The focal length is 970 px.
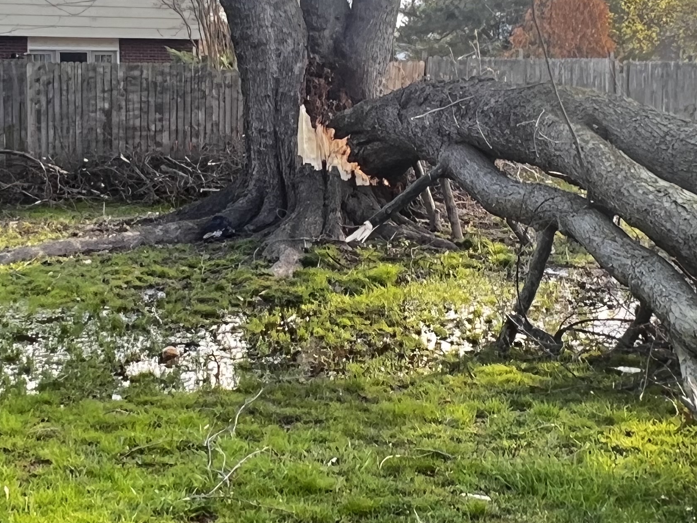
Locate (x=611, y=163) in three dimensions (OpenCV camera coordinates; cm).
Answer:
(148, -56, 551)

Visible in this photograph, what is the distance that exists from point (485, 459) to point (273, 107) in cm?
544

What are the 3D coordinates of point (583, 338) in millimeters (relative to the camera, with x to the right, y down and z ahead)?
(1560, 507, 6545)

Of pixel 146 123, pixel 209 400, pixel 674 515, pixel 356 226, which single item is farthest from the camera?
pixel 146 123

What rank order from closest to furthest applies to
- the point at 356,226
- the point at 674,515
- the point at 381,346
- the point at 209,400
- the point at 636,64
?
1. the point at 674,515
2. the point at 209,400
3. the point at 381,346
4. the point at 356,226
5. the point at 636,64

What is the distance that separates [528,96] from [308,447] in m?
3.16

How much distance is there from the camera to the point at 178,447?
14.9ft

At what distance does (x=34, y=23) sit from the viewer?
81.6 feet

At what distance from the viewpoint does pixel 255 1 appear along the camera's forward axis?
8.92m

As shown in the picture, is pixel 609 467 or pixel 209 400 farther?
pixel 209 400

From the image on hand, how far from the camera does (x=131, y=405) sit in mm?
5165

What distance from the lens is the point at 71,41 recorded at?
25.3 m

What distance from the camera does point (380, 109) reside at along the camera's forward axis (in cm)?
862

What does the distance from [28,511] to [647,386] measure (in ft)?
11.3

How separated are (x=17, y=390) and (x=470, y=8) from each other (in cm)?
2750

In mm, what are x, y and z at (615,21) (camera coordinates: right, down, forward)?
(7342, -6612, 26579)

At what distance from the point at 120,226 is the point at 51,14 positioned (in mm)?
16573

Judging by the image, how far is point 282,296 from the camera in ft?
24.0

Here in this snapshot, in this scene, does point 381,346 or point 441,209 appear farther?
point 441,209

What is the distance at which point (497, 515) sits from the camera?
153 inches

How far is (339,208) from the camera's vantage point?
9.20 metres

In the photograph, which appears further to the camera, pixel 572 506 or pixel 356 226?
pixel 356 226

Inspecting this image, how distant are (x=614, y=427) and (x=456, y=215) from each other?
4.76 meters
